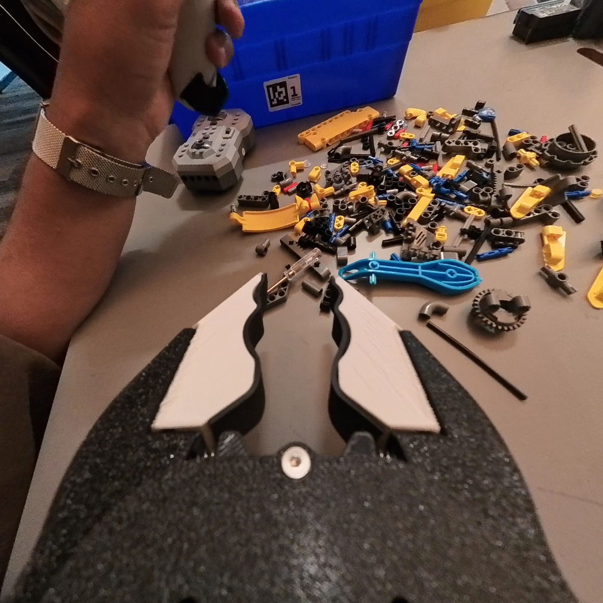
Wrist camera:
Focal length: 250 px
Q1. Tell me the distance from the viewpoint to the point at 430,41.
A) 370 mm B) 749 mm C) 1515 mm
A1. A) 370 mm

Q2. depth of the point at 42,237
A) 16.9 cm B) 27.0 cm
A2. A) 16.9 cm

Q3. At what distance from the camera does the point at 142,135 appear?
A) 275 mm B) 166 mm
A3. B) 166 mm

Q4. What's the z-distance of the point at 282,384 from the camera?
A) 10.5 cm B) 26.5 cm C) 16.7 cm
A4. C) 16.7 cm

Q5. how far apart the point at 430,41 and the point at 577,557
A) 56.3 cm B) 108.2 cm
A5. A) 56.3 cm

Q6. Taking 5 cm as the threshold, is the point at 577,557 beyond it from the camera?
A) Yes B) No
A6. A) Yes

